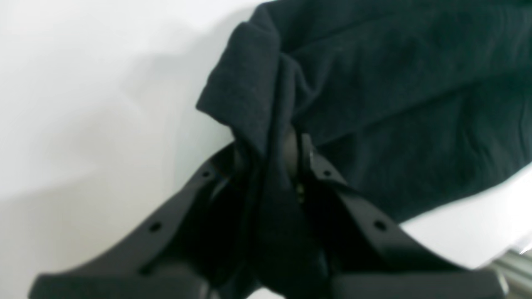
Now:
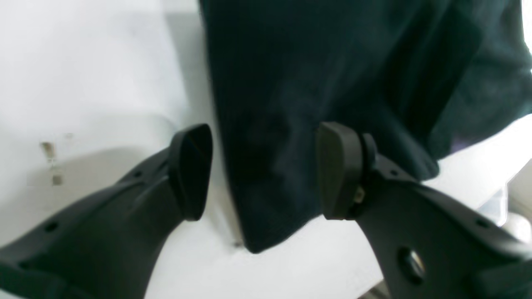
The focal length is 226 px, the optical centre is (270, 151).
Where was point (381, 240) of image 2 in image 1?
on the gripper
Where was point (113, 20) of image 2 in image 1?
out of view
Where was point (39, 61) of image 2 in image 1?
out of view
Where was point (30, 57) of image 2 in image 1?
out of view
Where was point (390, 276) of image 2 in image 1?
on the gripper
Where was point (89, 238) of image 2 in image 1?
on the gripper
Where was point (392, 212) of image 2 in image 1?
on the gripper
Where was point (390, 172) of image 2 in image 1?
on the gripper
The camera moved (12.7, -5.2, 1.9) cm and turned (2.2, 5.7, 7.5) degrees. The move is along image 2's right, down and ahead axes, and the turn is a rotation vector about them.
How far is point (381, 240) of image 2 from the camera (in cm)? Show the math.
Match in image 1: it moves with the camera, so can't triangulate
Depth ≈ 7.8 cm
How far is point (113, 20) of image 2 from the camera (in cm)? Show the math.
Match in image 1: out of view, so can't triangulate
Depth ≈ 12.7 cm
